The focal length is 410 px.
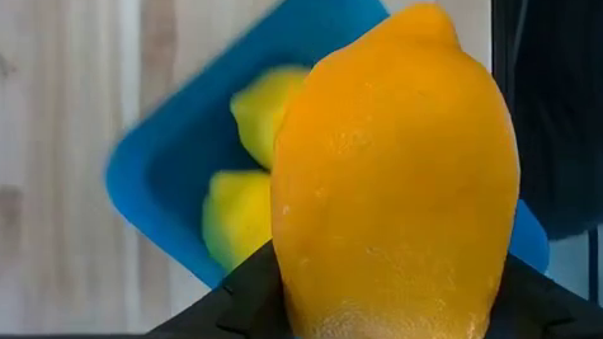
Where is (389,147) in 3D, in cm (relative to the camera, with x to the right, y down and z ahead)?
(1.5, -0.4, 6.8)

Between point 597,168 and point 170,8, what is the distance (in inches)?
16.46

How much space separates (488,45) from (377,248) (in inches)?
10.80

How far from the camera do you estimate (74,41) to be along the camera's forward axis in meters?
0.190

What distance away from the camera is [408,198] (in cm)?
6.8

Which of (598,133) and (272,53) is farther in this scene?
(598,133)

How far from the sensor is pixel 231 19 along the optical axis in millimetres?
217

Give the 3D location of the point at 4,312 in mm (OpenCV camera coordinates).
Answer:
(-121, 59, 176)

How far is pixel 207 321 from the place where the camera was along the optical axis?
0.062m

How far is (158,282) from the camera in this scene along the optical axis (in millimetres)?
199

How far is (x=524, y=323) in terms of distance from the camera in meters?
0.063

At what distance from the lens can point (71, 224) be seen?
0.186 metres

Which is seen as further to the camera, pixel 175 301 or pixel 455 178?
pixel 175 301

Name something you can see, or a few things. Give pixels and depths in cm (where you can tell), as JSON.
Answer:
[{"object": "teal basket", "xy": [163, 165]}, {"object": "lemon", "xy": [396, 192], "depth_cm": 6.8}]

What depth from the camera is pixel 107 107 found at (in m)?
0.193

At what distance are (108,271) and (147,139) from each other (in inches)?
3.06

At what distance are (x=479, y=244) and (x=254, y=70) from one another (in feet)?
0.425

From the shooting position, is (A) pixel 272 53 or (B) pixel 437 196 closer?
(B) pixel 437 196
